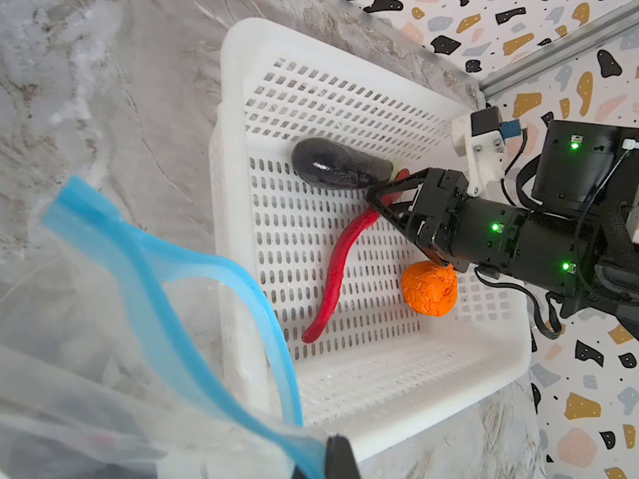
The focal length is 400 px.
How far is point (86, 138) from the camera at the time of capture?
0.900 ft

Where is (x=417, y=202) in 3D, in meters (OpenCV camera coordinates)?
(0.090, -0.031, 0.368)

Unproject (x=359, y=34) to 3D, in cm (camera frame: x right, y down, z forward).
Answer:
(5.0, -24.2, 50.5)

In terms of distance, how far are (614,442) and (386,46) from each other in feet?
2.17

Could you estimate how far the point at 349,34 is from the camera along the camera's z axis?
0.49 meters

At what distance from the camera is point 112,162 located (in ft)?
0.93

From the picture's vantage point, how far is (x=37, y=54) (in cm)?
26.4

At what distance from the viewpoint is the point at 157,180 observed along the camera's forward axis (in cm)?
30.1

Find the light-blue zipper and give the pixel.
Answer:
(159,280)

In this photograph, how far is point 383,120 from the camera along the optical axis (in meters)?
0.39

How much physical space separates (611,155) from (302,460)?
0.979 feet

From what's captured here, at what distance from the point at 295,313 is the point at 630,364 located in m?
0.57

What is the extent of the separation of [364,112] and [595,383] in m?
0.59

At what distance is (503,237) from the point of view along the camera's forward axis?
332mm

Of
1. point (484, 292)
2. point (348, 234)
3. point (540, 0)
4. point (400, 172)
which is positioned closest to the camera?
point (348, 234)

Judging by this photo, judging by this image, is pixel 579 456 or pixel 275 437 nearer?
pixel 275 437

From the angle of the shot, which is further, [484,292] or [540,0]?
[540,0]

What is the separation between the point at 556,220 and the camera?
0.31 meters
